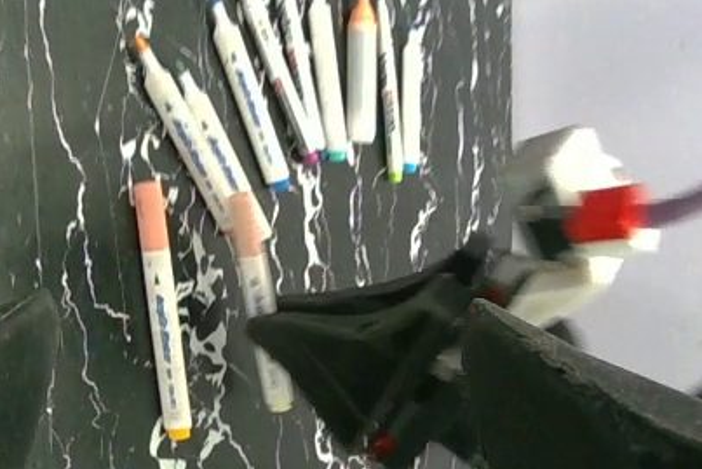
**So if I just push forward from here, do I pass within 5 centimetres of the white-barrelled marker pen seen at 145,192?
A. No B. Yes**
A

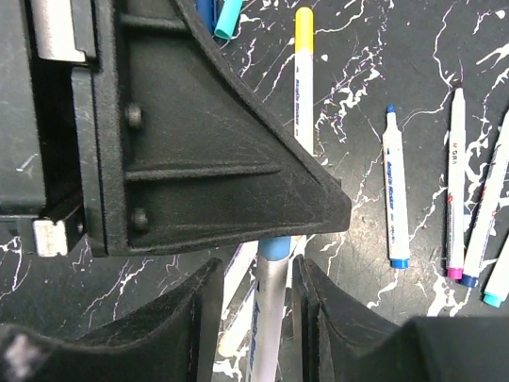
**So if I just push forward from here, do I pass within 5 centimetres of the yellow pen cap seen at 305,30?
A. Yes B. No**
A

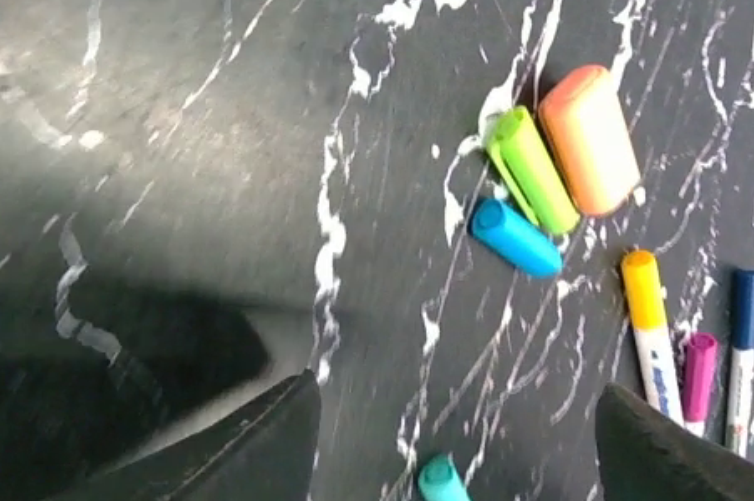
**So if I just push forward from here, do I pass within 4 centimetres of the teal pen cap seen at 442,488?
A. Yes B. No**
B

